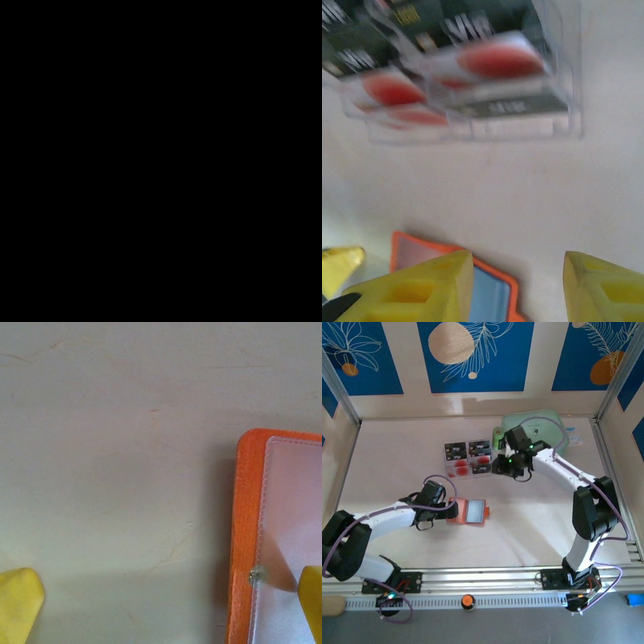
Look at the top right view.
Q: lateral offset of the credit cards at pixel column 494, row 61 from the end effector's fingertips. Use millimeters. 14 mm left
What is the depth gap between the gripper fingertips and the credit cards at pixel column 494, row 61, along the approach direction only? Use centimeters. 11.0 cm
